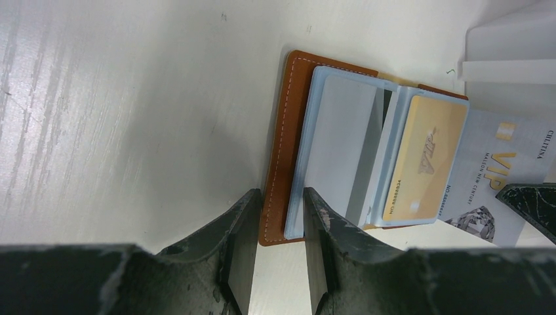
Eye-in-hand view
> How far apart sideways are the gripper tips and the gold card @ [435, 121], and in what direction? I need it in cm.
10.0 right
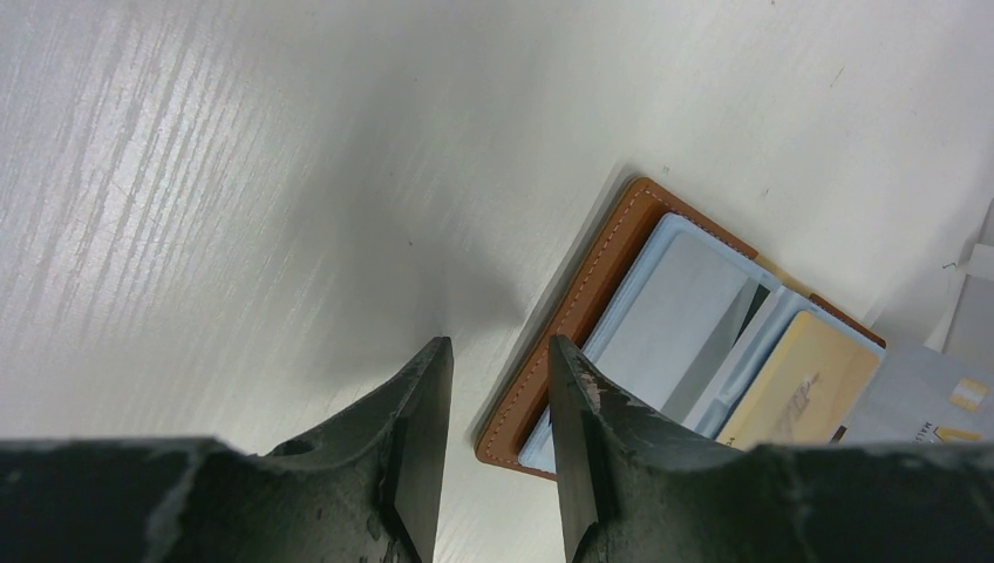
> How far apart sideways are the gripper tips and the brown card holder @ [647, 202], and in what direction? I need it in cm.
4.6 right
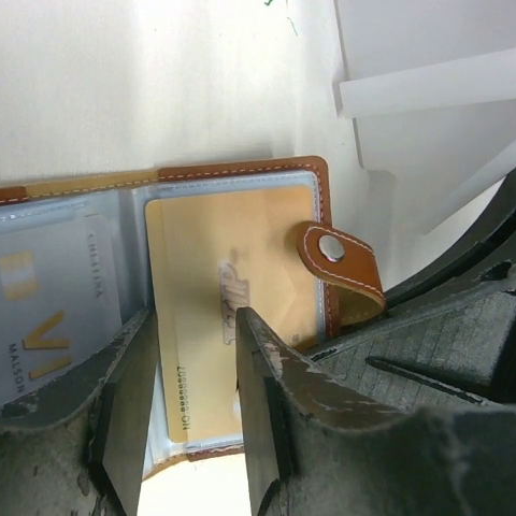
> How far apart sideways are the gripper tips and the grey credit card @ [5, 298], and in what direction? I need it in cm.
4.8 left
